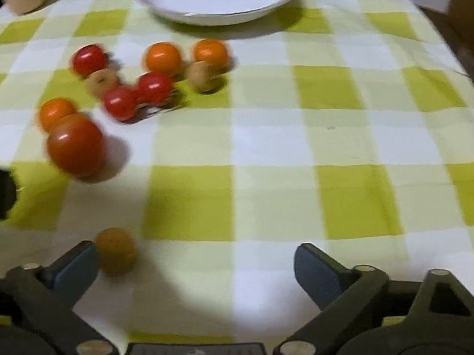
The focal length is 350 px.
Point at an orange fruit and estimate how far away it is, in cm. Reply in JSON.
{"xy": [162, 59], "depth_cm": 28.1}
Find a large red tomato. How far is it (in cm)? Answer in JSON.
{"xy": [75, 145], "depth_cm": 21.1}
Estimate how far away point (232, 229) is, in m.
0.209
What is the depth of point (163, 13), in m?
0.317
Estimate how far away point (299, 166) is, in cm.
23.4
